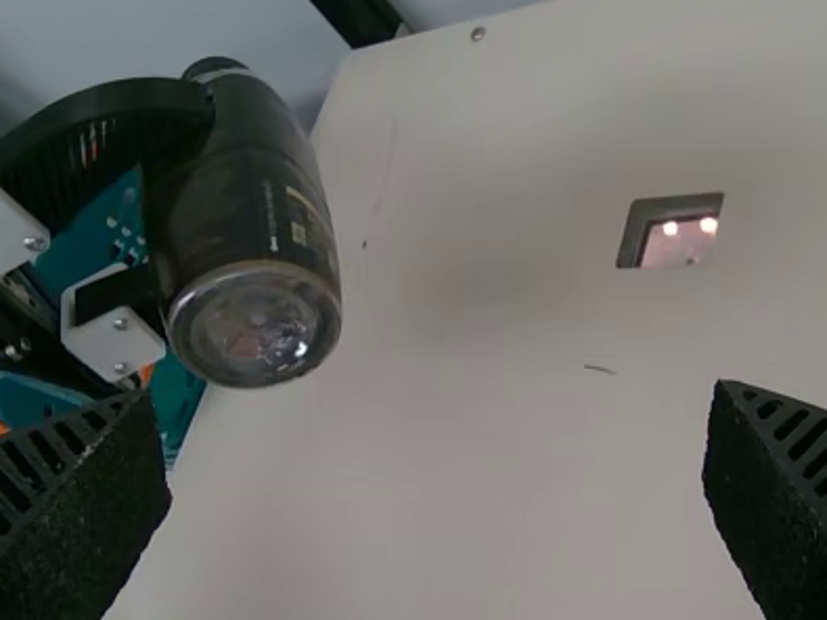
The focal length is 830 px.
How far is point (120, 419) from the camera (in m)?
0.10
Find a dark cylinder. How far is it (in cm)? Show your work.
Pixel: (235, 210)
Edge pixels: (150, 240), (324, 204)
Size in the image = √((324 − 150)² + (240 − 204)²) = 178 px
Actual size ≈ 6.5 cm
Depth = focal length × actual size ÷ size in the image = 830 × 6.5 ÷ 178 = 30.3 cm
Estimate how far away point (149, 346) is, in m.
0.38
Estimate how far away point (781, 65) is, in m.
0.51
